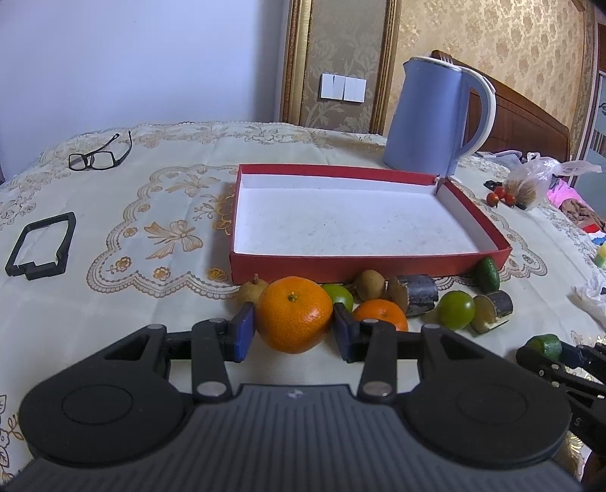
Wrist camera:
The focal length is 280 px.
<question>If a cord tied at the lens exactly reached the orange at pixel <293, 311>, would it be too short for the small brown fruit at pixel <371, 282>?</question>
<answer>Yes.</answer>
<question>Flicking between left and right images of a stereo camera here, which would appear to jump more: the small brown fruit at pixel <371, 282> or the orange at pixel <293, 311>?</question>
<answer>The orange.</answer>
